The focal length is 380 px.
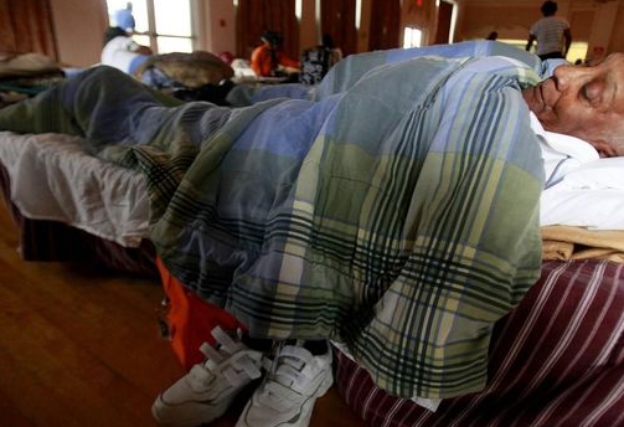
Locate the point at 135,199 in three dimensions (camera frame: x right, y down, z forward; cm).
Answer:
(-49, -4, 116)

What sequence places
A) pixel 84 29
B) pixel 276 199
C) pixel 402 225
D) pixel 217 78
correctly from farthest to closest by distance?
pixel 84 29, pixel 217 78, pixel 276 199, pixel 402 225

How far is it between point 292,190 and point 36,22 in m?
5.23

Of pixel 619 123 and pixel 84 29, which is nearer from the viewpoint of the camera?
pixel 619 123

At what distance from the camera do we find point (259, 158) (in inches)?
35.5

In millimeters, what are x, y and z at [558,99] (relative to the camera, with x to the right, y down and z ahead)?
(661, -304, 955)

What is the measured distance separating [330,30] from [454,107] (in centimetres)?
787

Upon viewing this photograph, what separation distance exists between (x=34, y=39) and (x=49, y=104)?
3.97m

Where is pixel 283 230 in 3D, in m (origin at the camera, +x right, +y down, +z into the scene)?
(-0.05, 0.03, 0.76)

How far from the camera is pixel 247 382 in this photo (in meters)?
0.96

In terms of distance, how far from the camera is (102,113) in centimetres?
146

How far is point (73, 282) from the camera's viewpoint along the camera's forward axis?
4.74 ft

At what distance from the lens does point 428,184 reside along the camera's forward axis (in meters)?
0.66

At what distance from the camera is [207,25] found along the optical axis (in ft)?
19.8

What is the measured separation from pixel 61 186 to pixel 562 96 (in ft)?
4.99

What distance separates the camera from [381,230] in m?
0.70

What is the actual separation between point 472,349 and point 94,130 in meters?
1.42

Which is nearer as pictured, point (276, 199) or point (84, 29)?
point (276, 199)

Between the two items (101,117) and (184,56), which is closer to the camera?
(101,117)

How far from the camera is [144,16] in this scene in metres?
5.58

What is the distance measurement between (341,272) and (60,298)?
1.07 metres

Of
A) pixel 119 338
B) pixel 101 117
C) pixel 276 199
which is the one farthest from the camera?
pixel 101 117

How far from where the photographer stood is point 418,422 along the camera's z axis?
0.77 m
